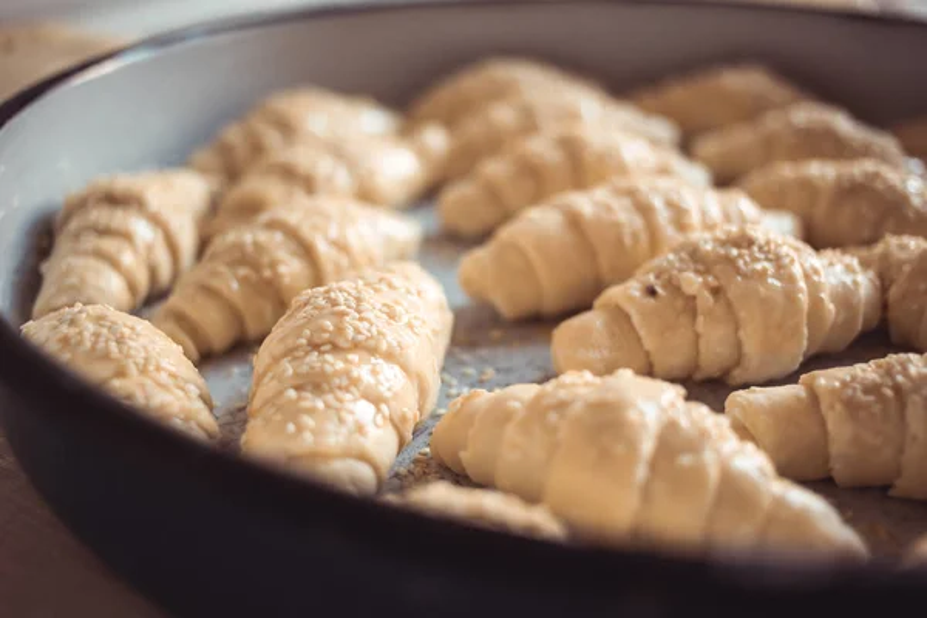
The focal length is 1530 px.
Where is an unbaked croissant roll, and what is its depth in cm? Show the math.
Location: (635, 467)
Opposite edges: (447, 414), (861, 541)
Size in the image = √((861 − 447)² + (541 − 414)²) = 433 px
True size ≈ 9.0 cm
Depth = focal length × true size / size in the image = 1530 × 9.0 / 433 = 31.8 cm
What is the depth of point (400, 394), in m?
0.37
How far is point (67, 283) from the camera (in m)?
0.42
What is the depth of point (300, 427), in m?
0.34
